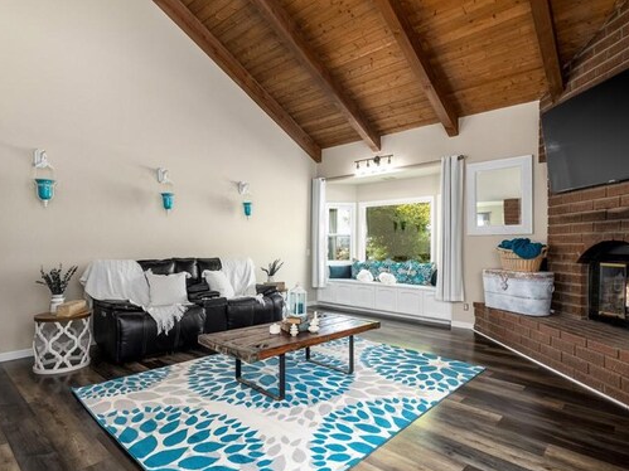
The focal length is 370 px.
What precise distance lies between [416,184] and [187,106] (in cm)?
397

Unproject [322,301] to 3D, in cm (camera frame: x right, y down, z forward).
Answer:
(15, 123, 676)

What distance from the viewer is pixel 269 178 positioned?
20.0ft

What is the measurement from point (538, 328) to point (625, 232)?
1113 mm

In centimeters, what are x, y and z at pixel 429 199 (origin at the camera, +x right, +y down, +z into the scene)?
(205, -64, 649)

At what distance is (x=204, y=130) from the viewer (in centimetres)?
530

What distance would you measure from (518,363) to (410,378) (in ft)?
3.93

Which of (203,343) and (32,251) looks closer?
(203,343)

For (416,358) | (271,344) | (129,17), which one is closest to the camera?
(271,344)

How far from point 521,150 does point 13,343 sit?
592cm

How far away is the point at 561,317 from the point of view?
141 inches

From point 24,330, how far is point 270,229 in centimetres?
336

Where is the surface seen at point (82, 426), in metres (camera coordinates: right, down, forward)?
(-1.44, 1.19, 2.32)

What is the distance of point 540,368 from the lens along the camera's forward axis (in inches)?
128

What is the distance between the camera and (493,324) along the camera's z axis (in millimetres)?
4190

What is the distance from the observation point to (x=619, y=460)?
1842 millimetres

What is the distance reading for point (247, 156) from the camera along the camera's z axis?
5.81 meters

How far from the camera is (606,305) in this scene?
3.39 meters

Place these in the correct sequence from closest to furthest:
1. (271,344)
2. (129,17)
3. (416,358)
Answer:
(271,344) → (416,358) → (129,17)

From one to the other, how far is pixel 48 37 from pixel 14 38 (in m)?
0.30

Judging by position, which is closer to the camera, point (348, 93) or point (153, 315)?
point (153, 315)

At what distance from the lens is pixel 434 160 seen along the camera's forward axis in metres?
5.24

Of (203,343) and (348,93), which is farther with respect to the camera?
(348,93)
